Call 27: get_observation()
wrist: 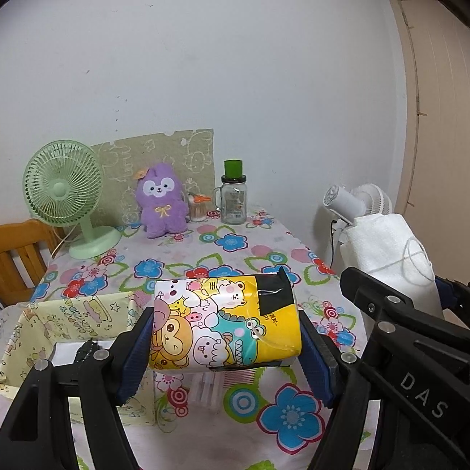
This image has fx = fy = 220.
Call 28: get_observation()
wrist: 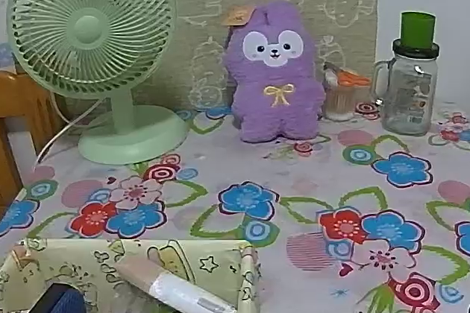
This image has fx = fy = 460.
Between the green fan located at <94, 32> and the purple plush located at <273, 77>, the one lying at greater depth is the purple plush.
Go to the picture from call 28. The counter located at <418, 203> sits 54.7 cm from the camera.
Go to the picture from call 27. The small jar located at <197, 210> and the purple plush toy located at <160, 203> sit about 13.1 cm from each other.
